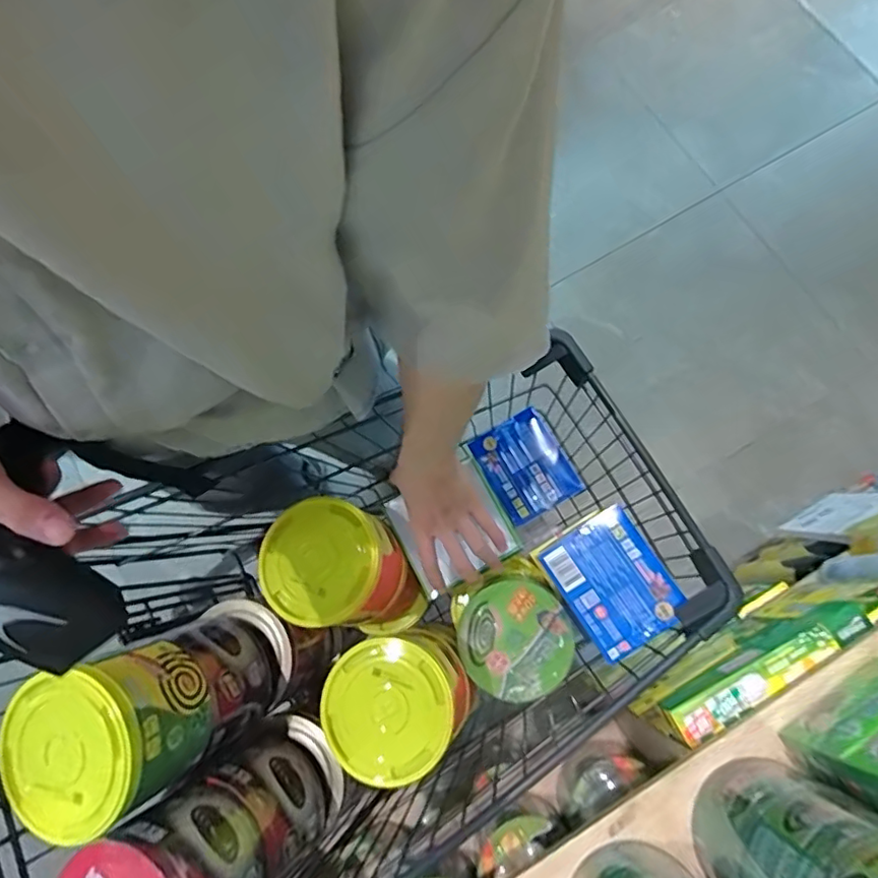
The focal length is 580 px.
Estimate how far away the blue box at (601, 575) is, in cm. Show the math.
Edges: (575, 525), (652, 640)
Actual span ≈ 14.6 cm
Span in the image = √((652 - 575)² + (640 - 525)²) = 138 px
Distance = focal length · actual span / span in the image = 580 · 14.6 / 138 = 61.4 cm
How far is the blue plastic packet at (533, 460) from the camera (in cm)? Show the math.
Edges: (500, 424), (550, 510)
Actual span ≈ 14.0 cm
Span in the image = √((550 - 500)² + (510 - 424)²) = 99 px
Distance = focal length · actual span / span in the image = 580 · 14.0 / 99 = 82.0 cm
